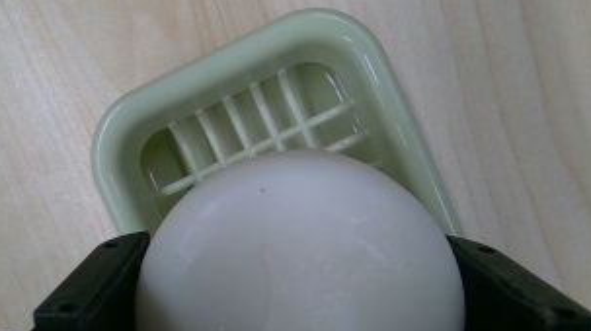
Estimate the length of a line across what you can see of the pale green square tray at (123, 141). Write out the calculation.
Physical size ≈ 8.3 cm
Edges: (102, 121), (414, 122)
Apparent size = sqrt((414 - 102)^2 + (122 - 121)^2) = 312 px
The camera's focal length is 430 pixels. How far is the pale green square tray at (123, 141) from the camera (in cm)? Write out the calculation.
Depth = focal length * physical size / apparent size = 430 * 8.3 / 312 = 11.4 cm
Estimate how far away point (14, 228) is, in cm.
15.1
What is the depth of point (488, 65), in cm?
13.9
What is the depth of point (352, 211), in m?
0.075
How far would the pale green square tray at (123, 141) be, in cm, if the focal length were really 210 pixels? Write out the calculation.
Depth = focal length * physical size / apparent size = 210 * 8.3 / 312 = 5.6 cm
